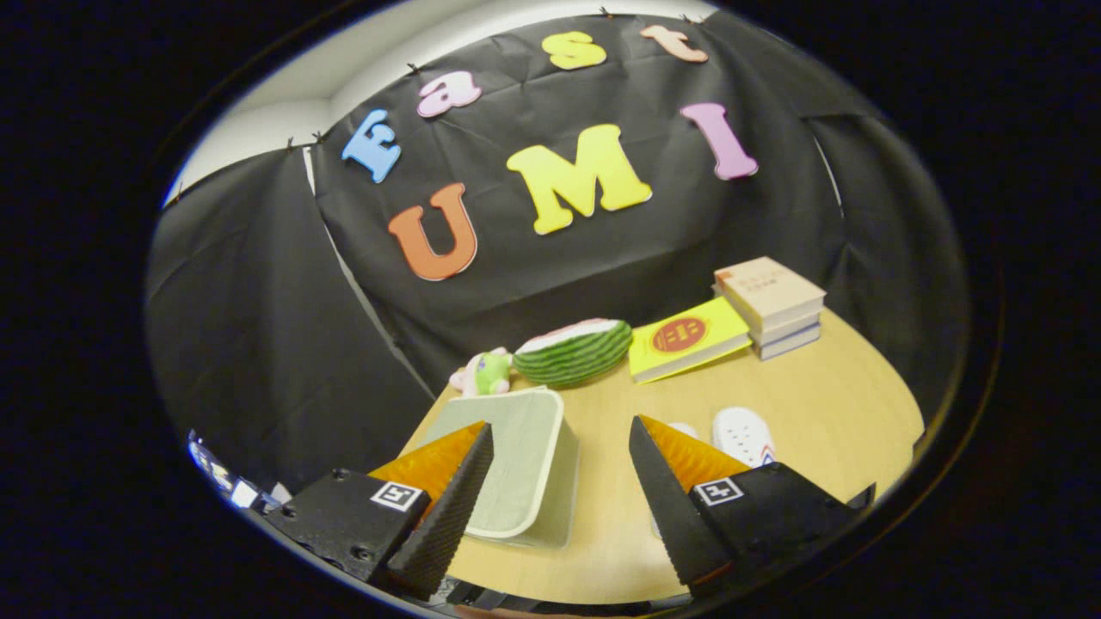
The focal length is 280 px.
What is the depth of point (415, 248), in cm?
82.6
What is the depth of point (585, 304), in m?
0.82
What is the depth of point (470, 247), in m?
0.80
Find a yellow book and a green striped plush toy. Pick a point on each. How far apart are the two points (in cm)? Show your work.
Yellow book: pixel (685, 340), depth: about 56.4 cm
Green striped plush toy: pixel (579, 351), depth: about 59.2 cm
Offset across the image: about 23.8 cm
Depth offset = 59.2 - 56.4 = 2.8 cm
Straight-line distance = sqrt(offset across the image^2 + depth offset^2) = sqrt(23.8^2 + 2.8^2) = 24.0 cm
